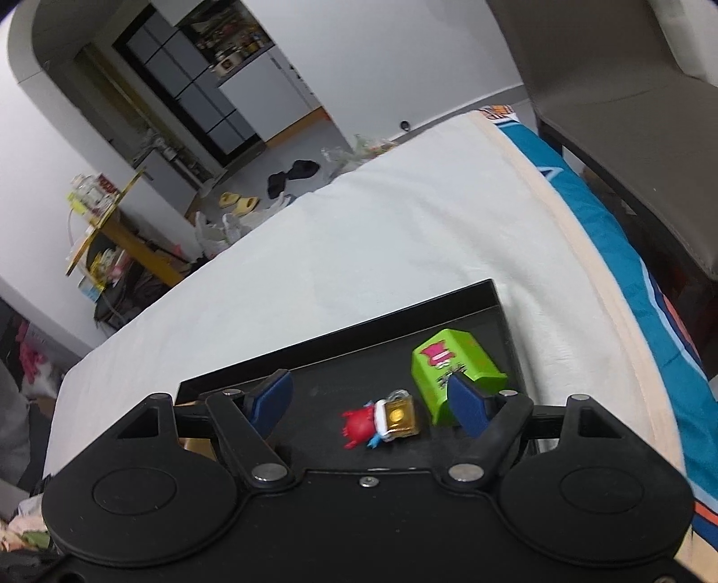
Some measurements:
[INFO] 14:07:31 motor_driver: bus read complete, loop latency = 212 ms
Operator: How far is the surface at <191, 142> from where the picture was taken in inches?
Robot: approximately 100 in
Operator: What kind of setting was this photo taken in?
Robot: An indoor room, apparently a home
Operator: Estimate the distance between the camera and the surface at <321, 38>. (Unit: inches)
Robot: approximately 45 in
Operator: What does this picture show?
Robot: A black gripper with blue-tipped fingers is held over a dark tray containing a bright green box and a small red, blue and gold object.
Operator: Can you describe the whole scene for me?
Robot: In the foreground, a black gripper reaches over a dark tray with a few small colorful items in it, resting on a white surface with a blue patterned edge. Behind it are footwear on the floor, a cluttered yellow table to the left and a doorway area with white cabinets. A grey-brown seat stands at the upper right.
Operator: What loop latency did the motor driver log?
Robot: The logged loop latency was 212 ms.
